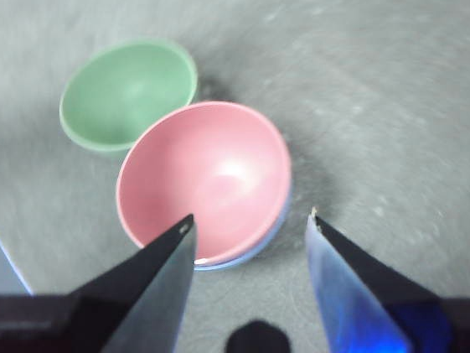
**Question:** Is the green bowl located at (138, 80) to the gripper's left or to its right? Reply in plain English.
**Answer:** The side of the gripper that the green bowl located at (138, 80) is on is the left.

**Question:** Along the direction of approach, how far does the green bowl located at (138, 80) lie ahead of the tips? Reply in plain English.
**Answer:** Ignoring sideways offset, the green bowl located at (138, 80) is ahead of the fingertips along the approach axis by 35.3 cm.

